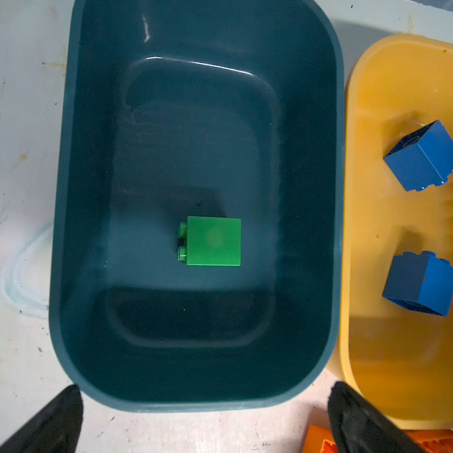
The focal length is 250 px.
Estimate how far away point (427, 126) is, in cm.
21.9
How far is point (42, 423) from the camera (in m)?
0.07
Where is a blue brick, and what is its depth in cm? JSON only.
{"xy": [424, 157], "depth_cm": 21.0}
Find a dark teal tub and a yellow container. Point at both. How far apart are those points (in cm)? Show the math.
Dark teal tub: at (202, 104), depth ≈ 21.3 cm
Yellow container: at (446, 372), depth ≈ 21.6 cm
Gap across the image ≈ 29.6 cm
Depth gap = 21.6 − 21.3 = 0.3 cm
Straight-line distance = √(gap across the image² + depth gap²) = √(29.6² + 0.3²) = 29.6 cm
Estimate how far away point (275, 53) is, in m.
0.19
